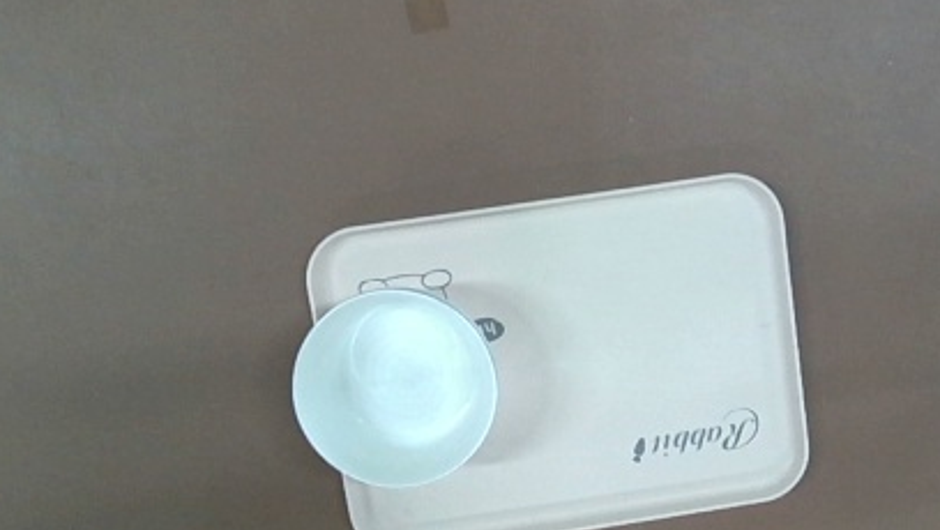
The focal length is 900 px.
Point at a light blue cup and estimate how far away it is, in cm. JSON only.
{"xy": [395, 369], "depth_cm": 56.6}
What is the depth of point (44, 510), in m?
0.582
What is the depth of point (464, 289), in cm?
57.7
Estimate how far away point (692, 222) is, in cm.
58.0
